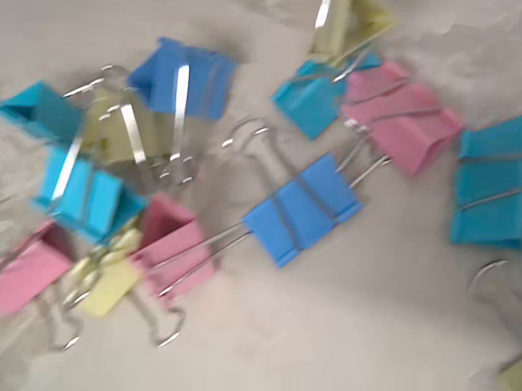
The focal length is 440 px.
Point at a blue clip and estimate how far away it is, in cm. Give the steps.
Pixel: (211, 70)
Edges: (137, 67), (228, 94)
Span in the image = sqrt((228 - 137)^2 + (94 - 67)^2) = 95 px
Real span ≈ 5.4 cm
Depth = focal length * real span / span in the image = 440 * 5.4 / 95 = 25.0 cm
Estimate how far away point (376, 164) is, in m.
0.22
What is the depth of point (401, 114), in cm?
19.9
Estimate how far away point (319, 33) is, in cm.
21.4
